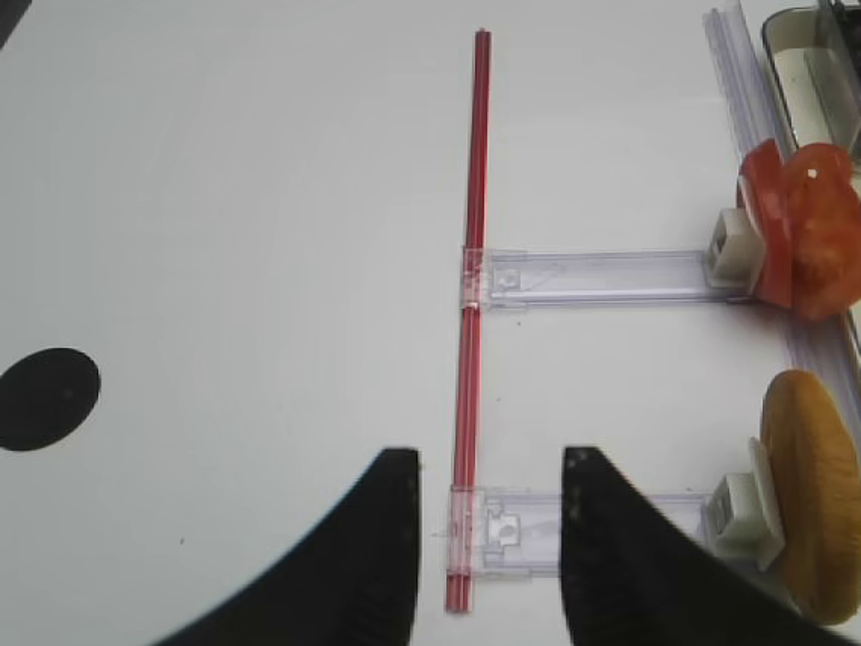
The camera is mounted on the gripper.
Q1. I'd like the distance from the camera to the red strip. Tell me briefly.
A1. That's 38.2 cm.

Q2. lateral offset of the red strip from the gripper fingers? Tell me briefly.
A2. Something like 0.7 cm to the left.

